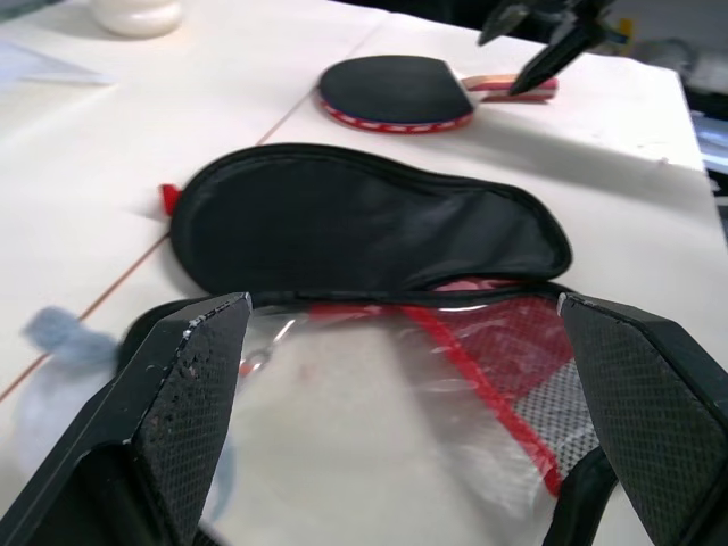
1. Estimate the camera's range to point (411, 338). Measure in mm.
About 255 mm
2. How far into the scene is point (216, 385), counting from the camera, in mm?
About 79 mm
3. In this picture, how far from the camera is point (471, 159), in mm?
About 394 mm
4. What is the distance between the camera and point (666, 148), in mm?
About 442 mm
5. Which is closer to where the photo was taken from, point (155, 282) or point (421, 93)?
Point (155, 282)
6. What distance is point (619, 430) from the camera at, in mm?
About 78 mm
